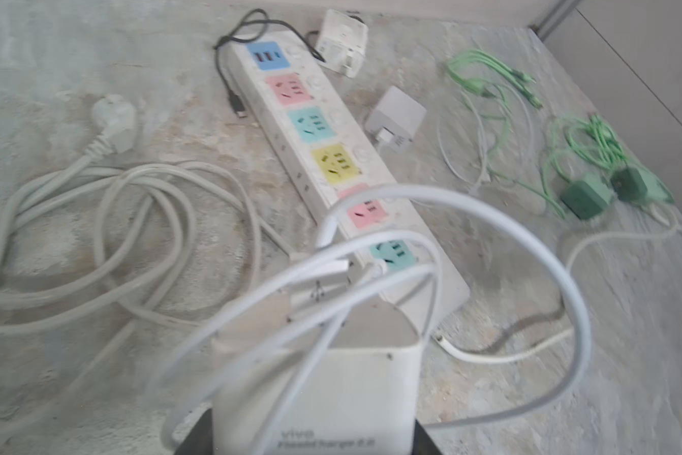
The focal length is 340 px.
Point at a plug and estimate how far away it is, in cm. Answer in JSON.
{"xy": [113, 112], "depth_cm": 25.5}
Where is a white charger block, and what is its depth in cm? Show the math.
Position in the image: (397, 116)
Edges: (376, 105), (415, 133)
Span in pixels = sqrt((415 - 376)**2 + (133 - 105)**2) = 48 px
Actual span ~ 4.9 cm
Distance = focal length * actual span / span in pixels = 340 * 4.9 / 48 = 34.7 cm
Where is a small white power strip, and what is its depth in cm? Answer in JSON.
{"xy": [333, 162], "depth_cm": 29.6}
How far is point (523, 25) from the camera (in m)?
0.661
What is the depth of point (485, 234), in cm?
35.7
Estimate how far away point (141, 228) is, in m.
0.252
